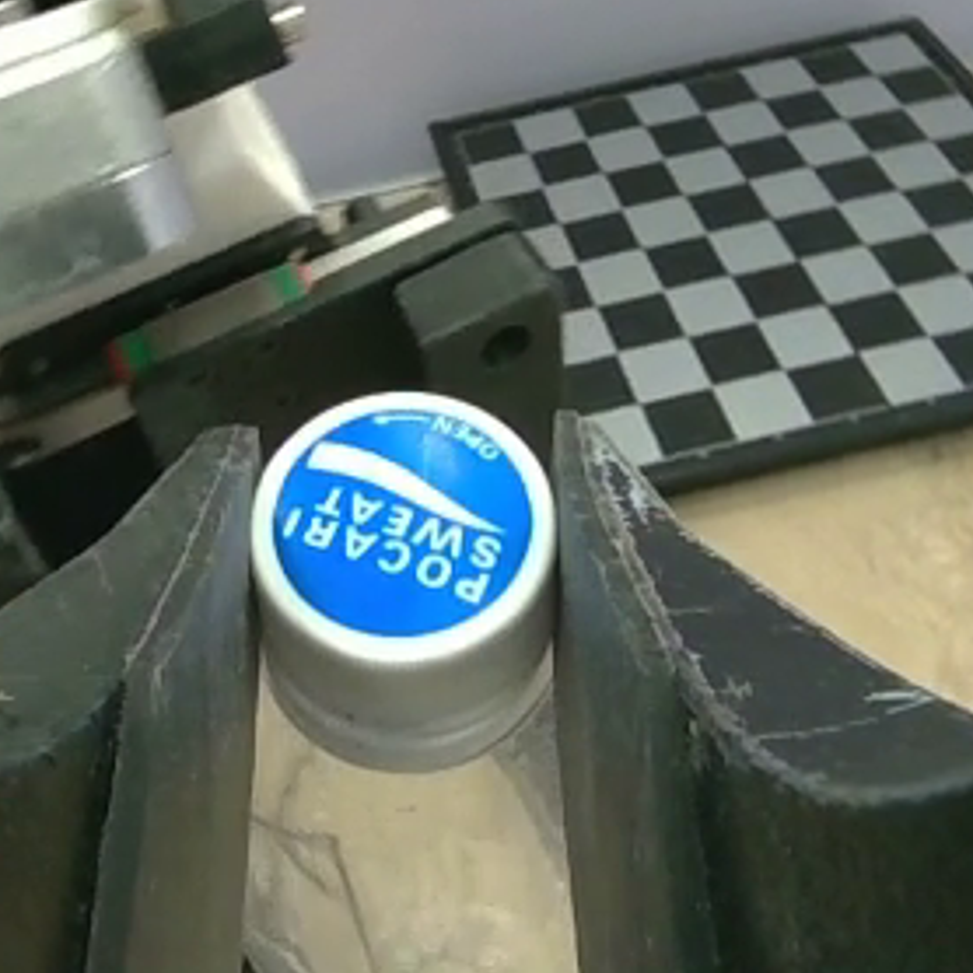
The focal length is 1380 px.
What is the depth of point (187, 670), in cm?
8.2
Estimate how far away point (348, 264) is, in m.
0.20
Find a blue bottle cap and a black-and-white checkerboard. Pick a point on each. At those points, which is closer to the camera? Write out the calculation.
Blue bottle cap: pixel (407, 537), depth ≈ 12.0 cm
Black-and-white checkerboard: pixel (796, 239), depth ≈ 71.5 cm
Comparison: 12.0 < 71.5
Closer to the camera: blue bottle cap
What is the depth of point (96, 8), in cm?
14.6
